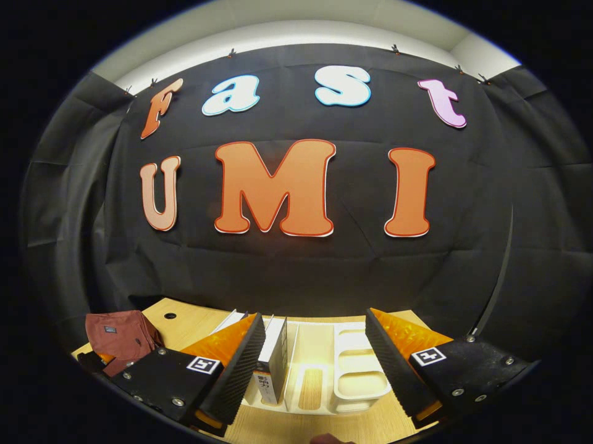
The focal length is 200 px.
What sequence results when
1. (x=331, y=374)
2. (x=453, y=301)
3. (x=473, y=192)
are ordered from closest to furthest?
1. (x=331, y=374)
2. (x=473, y=192)
3. (x=453, y=301)

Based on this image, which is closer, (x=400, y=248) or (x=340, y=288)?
(x=400, y=248)

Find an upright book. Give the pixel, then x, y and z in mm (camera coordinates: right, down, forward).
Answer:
(275, 357), at (-40, 259, 256)

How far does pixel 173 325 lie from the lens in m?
0.535

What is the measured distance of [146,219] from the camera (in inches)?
25.07

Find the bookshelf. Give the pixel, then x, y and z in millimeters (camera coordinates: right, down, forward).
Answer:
(354, 370), at (97, 291, 236)

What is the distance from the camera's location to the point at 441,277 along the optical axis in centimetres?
56.3

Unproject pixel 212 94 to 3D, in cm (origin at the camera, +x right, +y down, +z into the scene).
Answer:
(-31.5, -53.2, 53.0)

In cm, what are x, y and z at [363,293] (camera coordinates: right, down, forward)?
(23.2, 28.3, 62.1)

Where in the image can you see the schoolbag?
(119, 333)

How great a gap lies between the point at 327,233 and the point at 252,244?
0.226 meters

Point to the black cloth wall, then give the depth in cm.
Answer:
(304, 265), 59.1 cm

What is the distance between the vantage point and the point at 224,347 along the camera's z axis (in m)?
0.089

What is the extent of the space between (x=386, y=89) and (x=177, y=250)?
97.3cm

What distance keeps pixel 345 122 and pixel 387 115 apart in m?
0.141

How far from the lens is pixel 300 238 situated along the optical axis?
1.847ft

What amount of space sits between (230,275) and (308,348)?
1.259 feet

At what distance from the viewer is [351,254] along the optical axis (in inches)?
22.20

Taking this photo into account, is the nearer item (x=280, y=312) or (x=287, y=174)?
(x=287, y=174)

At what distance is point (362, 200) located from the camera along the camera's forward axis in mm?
516

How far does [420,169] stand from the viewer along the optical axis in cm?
47.6
